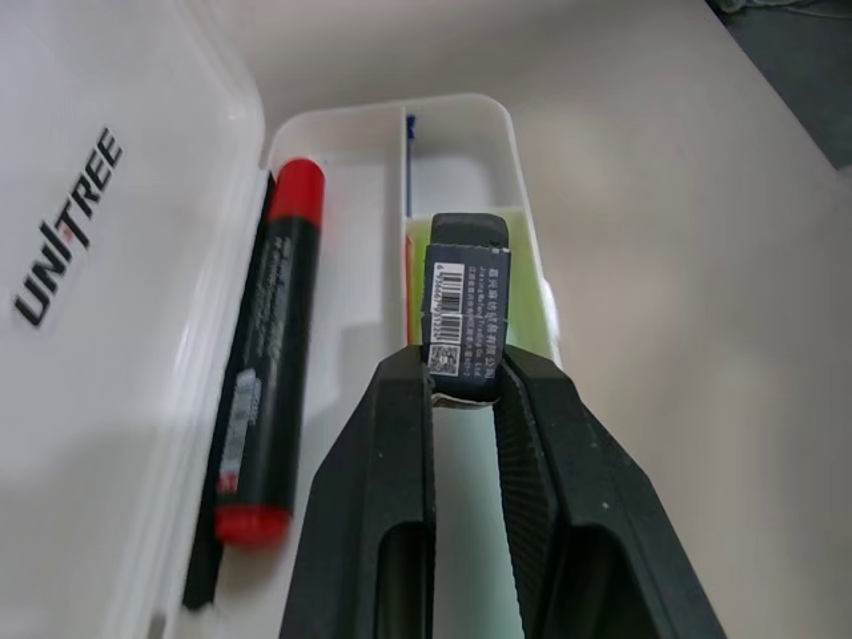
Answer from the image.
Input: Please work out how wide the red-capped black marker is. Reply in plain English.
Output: Edge to edge, the red-capped black marker spans 1.5 centimeters.
